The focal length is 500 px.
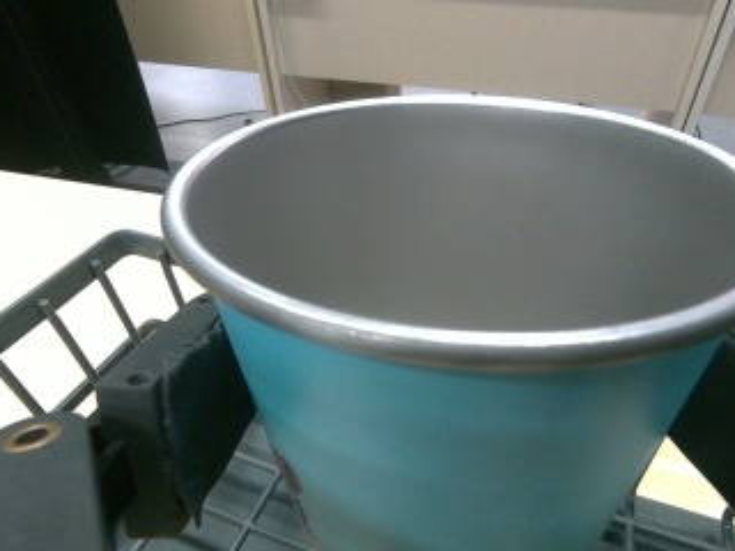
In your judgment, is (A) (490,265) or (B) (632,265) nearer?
(B) (632,265)

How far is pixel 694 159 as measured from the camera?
7.4cm

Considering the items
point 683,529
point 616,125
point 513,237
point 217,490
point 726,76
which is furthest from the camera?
point 726,76

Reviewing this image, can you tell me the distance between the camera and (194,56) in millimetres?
1612

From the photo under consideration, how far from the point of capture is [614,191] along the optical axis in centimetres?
8.9

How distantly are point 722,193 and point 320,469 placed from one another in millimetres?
68

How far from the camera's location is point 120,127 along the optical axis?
138.5cm

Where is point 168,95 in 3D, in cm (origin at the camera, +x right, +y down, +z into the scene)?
(-91.3, -83.5, 237.2)

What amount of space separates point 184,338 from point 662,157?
3.17 inches

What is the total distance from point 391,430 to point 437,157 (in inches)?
2.72

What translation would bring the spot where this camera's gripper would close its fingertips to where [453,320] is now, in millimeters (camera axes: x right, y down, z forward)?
(4, 5, 10)

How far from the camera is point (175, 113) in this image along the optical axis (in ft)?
7.242

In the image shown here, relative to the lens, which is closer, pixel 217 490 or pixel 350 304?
pixel 350 304

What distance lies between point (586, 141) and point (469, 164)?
0.024 meters

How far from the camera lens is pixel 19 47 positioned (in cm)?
120.4

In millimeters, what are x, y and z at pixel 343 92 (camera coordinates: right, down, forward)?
(-75, -593, 1629)

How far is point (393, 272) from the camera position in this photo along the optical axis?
11.6 centimetres

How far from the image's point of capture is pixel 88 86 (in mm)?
1313

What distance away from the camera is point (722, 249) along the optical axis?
6.6 centimetres

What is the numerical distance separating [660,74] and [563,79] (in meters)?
0.236

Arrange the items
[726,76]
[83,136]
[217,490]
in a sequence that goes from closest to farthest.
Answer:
[217,490]
[726,76]
[83,136]

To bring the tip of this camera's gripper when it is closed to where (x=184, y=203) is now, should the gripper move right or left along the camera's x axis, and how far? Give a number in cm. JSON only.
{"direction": "left", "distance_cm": 4.1}

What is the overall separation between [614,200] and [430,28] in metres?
1.388

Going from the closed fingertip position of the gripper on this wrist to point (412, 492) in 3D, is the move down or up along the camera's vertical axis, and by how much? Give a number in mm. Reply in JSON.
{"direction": "down", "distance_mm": 19}

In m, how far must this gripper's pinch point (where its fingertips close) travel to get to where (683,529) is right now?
0.117

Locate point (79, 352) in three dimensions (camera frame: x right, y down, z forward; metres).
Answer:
(-0.095, 0.025, 0.171)
